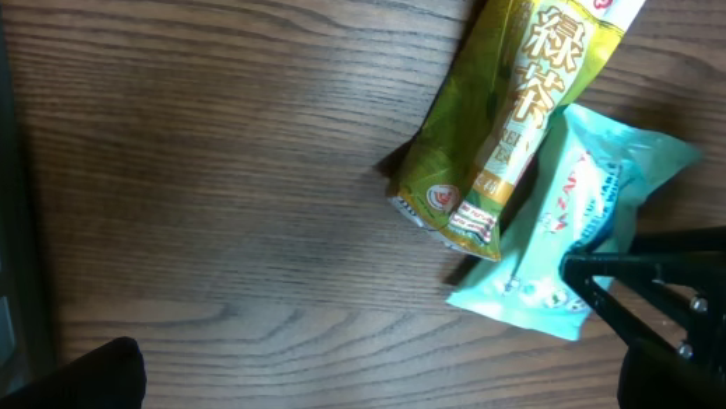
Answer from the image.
From the look of it, point <28, 132> is 0.217m from the camera.
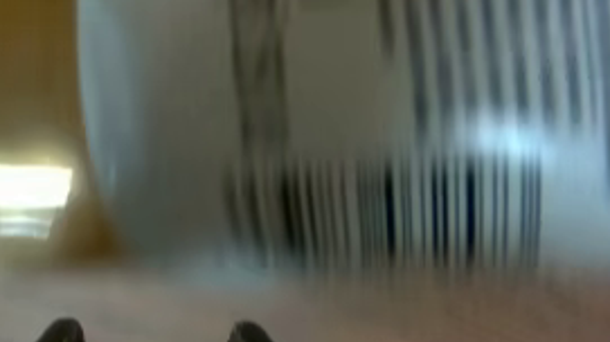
From the look of it, point <561, 304> is 0.144m from the camera.
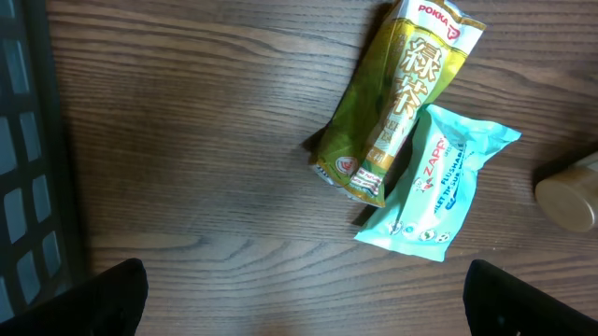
From the look of it, point <521, 173> is 0.262m from the camera.
